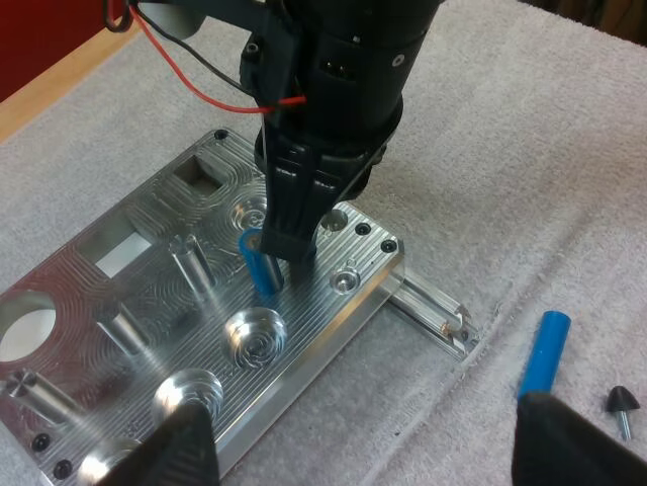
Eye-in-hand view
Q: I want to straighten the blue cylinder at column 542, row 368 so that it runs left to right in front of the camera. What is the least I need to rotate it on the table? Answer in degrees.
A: 65
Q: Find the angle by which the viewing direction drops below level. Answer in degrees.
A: 55
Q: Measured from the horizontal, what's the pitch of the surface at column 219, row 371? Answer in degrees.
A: 1
